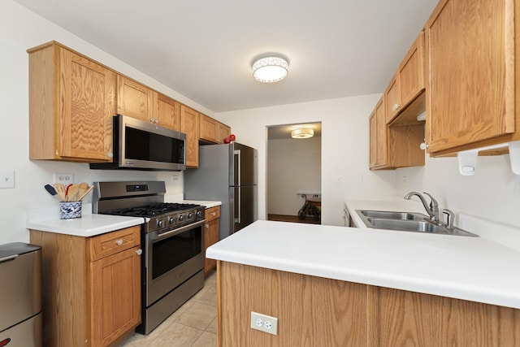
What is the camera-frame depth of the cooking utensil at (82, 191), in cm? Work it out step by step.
Opposite edges: (85, 182), (79, 199)
Physical span across the line of sight: about 14.1 cm
Span in the image = sqrt((85 - 79)^2 + (199 - 182)^2) = 18 px
Focal length: about 210 px
Distance from the camera = focal length * physical span / span in the image = 210 * 14.1 / 18 = 164.5 cm
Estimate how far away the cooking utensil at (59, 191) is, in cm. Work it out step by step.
Opposite edges: (59, 183), (62, 201)
Physical span across the line of sight: about 13.4 cm
Span in the image = sqrt((62 - 59)^2 + (201 - 183)^2) = 18 px
Distance from the camera = focal length * physical span / span in the image = 210 * 13.4 / 18 = 156.3 cm
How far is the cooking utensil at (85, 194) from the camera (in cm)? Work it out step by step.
Opposite edges: (93, 185), (78, 201)
Physical span across the line of sight: about 16.6 cm
Span in the image = sqrt((93 - 78)^2 + (201 - 185)^2) = 22 px
Distance from the camera = focal length * physical span / span in the image = 210 * 16.6 / 22 = 158.5 cm
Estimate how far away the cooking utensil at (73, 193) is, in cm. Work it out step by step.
Opposite edges: (73, 183), (71, 201)
Physical span across the line of sight: about 13.1 cm
Span in the image = sqrt((73 - 71)^2 + (201 - 183)^2) = 18 px
Distance from the camera = focal length * physical span / span in the image = 210 * 13.1 / 18 = 152.8 cm
